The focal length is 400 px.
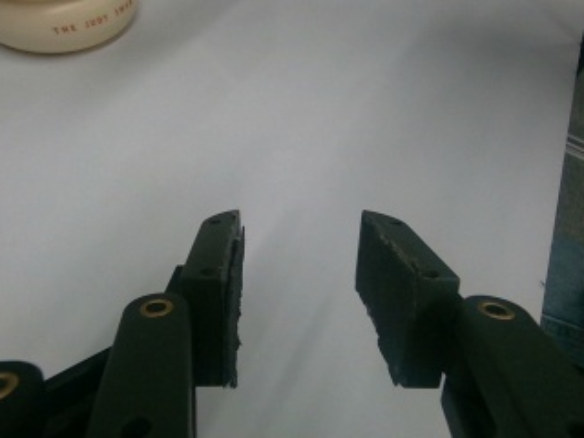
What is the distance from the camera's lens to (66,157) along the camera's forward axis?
191mm

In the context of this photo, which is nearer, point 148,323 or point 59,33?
point 148,323

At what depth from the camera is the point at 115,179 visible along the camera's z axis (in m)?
0.189

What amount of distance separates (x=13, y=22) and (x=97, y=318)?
16.9 cm

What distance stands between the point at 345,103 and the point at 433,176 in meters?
0.069

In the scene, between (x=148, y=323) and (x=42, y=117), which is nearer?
(x=148, y=323)

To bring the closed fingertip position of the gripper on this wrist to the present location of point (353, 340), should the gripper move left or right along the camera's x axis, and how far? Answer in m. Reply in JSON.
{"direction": "right", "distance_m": 0.023}

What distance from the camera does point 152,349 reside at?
2.32 inches

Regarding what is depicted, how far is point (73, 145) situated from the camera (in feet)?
0.640

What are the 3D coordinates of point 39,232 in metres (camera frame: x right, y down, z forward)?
(-0.113, 0.006, 0.168)

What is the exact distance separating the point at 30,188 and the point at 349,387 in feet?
0.555

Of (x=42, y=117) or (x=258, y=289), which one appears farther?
(x=42, y=117)

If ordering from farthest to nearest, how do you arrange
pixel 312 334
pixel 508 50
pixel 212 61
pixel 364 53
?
pixel 508 50 > pixel 364 53 > pixel 212 61 > pixel 312 334

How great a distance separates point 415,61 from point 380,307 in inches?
9.48

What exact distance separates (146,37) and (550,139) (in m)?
0.266

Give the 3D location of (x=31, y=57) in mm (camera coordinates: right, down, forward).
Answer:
(-154, -96, 222)

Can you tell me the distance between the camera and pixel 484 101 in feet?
0.888

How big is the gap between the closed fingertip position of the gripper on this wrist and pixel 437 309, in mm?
46

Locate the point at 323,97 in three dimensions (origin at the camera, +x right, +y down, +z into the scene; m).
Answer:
(0.019, -0.075, 0.245)

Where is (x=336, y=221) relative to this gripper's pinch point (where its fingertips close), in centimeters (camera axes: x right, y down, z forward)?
(1.9, -0.5, 8.6)

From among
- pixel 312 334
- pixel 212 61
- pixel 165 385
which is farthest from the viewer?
pixel 212 61

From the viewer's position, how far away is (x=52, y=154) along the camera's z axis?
0.190 metres

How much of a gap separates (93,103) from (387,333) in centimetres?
20.2

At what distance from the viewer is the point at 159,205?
7.33 inches

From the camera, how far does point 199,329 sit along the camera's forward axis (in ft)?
0.245

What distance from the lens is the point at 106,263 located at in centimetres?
16.6

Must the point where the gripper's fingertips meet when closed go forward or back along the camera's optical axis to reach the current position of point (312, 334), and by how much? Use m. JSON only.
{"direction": "forward", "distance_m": 0.054}
